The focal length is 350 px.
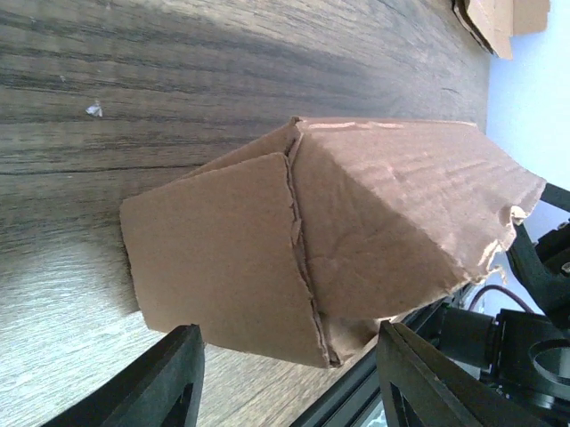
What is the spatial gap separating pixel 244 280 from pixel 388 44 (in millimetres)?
277

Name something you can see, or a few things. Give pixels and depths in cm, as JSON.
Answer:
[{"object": "paper box", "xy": [356, 213], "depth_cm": 7.6}]

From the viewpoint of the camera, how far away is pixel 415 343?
0.253 ft

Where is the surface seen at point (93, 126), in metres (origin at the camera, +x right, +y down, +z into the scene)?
(-0.071, -0.033, 0.126)

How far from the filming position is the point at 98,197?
0.130m

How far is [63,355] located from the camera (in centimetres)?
12.5

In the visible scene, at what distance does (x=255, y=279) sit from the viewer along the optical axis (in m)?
0.094

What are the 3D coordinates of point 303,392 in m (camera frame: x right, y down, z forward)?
(0.010, 0.124, 0.244)

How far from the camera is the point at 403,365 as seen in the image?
0.076 m

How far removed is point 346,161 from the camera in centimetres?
7.8

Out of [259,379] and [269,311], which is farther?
[259,379]

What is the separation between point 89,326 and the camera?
131 millimetres

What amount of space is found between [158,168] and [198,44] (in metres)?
0.060

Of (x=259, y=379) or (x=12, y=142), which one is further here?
(x=259, y=379)

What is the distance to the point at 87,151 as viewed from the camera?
0.413 ft

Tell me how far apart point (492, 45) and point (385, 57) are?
31.8 cm

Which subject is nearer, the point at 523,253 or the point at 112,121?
the point at 112,121

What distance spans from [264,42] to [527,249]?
18.7 cm
